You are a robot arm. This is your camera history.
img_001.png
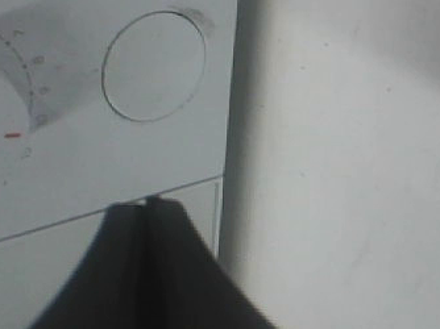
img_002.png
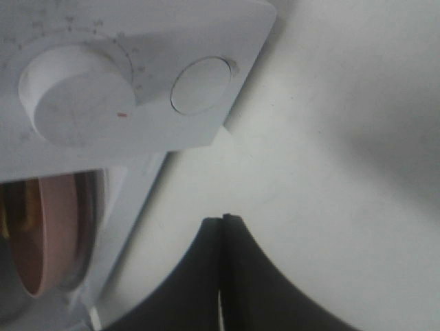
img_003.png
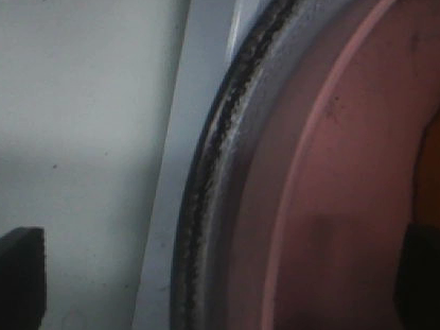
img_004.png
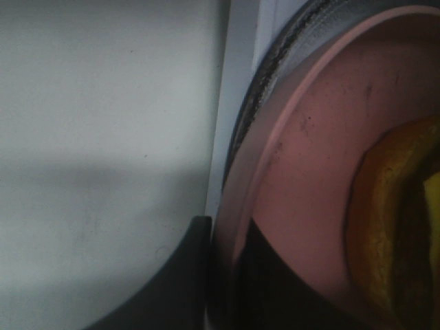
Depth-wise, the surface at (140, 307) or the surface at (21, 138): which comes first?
Pretty sure it's the surface at (140, 307).
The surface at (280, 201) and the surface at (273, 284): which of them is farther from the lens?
The surface at (280, 201).
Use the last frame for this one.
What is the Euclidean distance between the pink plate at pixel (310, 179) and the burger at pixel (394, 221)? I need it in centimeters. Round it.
Roughly 4 centimeters.
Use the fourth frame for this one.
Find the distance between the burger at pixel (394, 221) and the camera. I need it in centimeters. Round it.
Its depth is about 15 centimeters.
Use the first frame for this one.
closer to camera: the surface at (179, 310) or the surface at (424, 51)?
It's the surface at (179, 310).
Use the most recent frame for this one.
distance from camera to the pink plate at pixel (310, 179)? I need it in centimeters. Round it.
The camera is 15 centimeters from the pink plate at pixel (310, 179).
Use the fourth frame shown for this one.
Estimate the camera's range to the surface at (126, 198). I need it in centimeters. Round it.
Maybe 18 centimeters.
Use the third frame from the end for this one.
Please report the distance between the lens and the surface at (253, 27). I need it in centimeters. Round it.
It's roughly 16 centimeters from the lens.
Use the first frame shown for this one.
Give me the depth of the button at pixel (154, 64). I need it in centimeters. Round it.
19 centimeters, roughly.
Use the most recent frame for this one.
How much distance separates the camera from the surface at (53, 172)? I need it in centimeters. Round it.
It's about 16 centimeters away.
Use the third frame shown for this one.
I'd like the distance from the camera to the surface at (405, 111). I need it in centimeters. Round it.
Close to 18 centimeters.
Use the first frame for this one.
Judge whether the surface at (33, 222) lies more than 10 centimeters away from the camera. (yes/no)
yes
